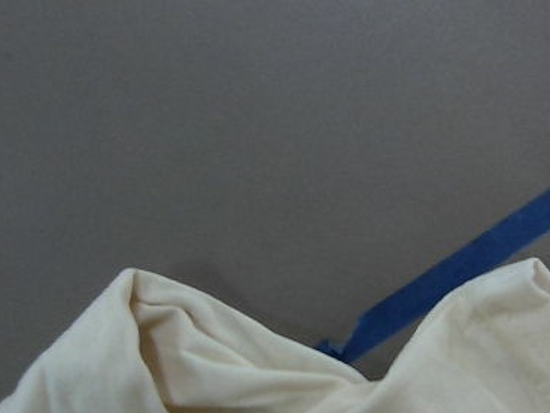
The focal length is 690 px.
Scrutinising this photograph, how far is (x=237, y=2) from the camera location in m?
0.22

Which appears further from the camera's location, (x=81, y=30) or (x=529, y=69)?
(x=81, y=30)

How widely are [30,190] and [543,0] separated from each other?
17.0cm

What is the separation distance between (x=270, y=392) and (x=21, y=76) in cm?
13.0

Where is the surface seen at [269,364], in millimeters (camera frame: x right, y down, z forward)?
(-2, 46, 202)

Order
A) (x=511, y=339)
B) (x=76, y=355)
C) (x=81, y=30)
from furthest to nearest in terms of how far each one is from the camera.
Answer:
1. (x=81, y=30)
2. (x=76, y=355)
3. (x=511, y=339)

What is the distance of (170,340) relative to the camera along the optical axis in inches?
8.00

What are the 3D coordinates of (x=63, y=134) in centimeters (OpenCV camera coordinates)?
(-6.7, -2.3, 23.0)

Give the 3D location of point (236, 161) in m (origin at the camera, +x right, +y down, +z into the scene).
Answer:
(-0.012, -0.014, 0.215)

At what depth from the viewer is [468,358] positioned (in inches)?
7.23

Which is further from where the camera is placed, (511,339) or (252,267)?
(252,267)

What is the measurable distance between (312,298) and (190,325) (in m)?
0.04

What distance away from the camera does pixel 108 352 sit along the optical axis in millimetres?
199

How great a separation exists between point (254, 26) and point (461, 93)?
0.07 meters

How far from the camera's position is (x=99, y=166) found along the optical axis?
0.741 ft

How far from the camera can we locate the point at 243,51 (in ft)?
0.71

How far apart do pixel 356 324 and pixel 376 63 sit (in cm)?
7.8

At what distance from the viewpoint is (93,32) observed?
230 millimetres

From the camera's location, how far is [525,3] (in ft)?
0.64

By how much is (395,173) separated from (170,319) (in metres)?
0.08

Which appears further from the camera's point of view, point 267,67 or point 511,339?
point 267,67

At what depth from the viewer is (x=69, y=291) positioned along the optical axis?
8.90 inches

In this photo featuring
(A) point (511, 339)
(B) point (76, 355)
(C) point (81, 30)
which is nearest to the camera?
(A) point (511, 339)
